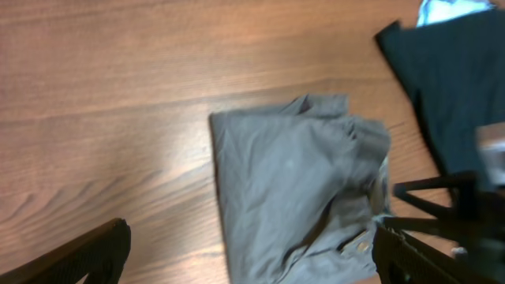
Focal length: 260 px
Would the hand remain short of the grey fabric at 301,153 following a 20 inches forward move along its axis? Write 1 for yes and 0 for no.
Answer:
0
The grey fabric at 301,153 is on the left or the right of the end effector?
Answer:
That's right.
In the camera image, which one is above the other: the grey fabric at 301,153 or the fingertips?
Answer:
In the camera image, the grey fabric at 301,153 is above the fingertips.
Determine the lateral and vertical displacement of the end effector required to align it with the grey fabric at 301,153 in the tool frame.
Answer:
Go 2.8 inches to the right and 4.3 inches down.
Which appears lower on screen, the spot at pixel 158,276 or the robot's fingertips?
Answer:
The spot at pixel 158,276 is lower in the shot.
